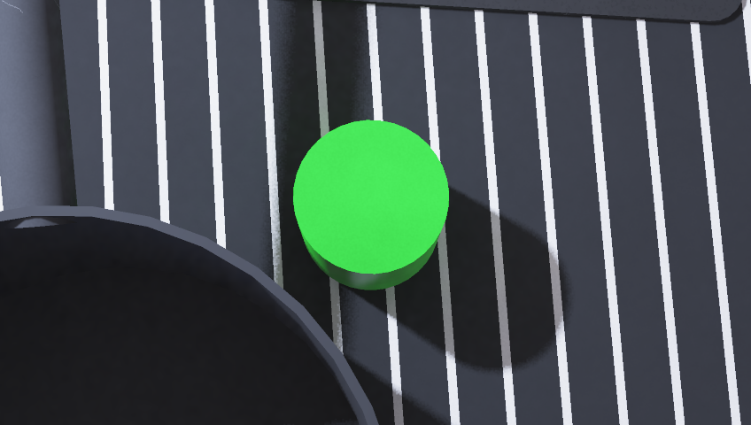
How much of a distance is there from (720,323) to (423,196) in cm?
13.2

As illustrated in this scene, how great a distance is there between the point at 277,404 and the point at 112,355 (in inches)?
2.50

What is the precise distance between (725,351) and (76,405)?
240 millimetres

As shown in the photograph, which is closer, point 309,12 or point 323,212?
point 323,212

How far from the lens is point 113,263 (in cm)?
49.6

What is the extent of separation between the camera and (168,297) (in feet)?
1.67

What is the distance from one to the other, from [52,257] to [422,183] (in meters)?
0.13

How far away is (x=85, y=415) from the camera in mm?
501

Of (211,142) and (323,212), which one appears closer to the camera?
(323,212)

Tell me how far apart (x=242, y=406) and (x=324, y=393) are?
0.03 metres

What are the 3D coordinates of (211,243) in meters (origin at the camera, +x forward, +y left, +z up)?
(0.399, 0.048, -0.009)

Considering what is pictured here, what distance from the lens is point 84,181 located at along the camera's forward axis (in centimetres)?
51.8

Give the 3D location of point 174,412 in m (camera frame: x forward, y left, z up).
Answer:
(0.501, 0.073, -0.073)

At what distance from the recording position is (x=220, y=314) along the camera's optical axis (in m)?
0.51

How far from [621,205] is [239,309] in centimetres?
14.8

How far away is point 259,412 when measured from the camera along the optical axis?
1.646ft

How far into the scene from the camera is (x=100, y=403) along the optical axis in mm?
502

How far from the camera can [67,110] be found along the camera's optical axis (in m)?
0.41

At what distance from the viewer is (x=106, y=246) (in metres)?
0.46

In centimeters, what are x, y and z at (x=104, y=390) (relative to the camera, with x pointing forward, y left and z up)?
(50.2, 9.9, -6.5)
